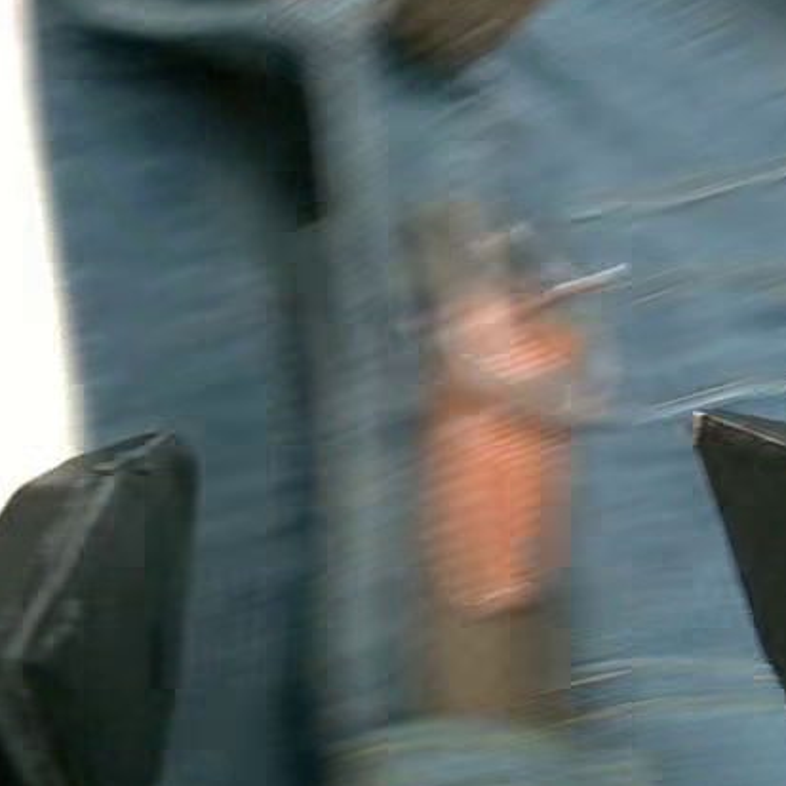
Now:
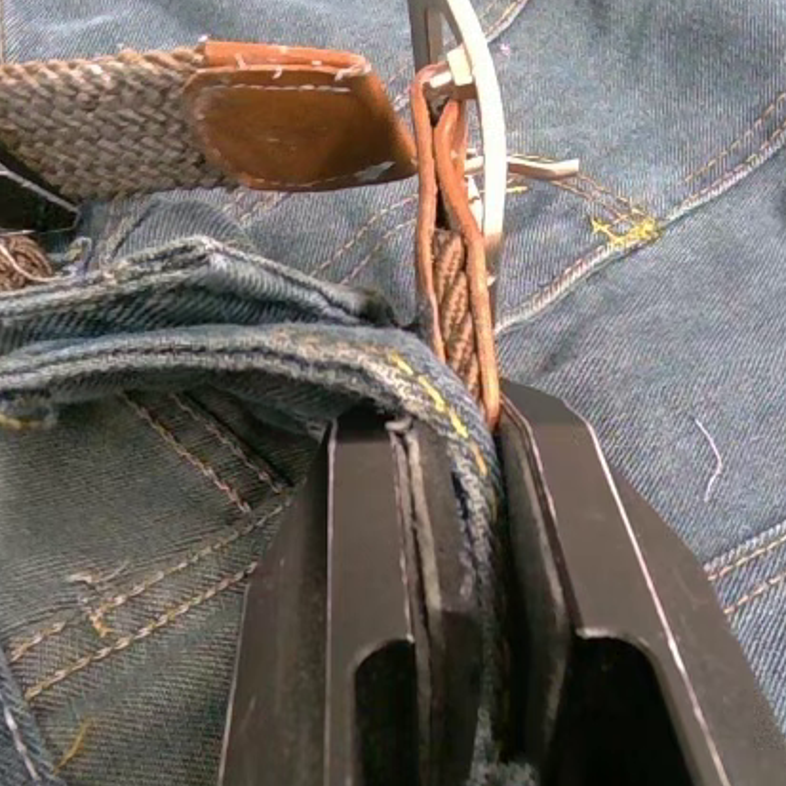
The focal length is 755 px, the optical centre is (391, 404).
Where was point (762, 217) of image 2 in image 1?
out of view
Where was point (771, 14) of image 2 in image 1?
out of view
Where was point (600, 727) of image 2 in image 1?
on the gripper
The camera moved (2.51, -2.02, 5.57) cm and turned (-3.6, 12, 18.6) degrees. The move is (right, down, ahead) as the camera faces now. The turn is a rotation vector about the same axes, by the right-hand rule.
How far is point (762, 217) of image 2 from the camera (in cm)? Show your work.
Match in image 1: out of view, so can't triangulate
Estimated depth ~ 17.0 cm
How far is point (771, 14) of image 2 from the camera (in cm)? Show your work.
Match in image 1: out of view, so can't triangulate
Estimated depth ~ 19.9 cm
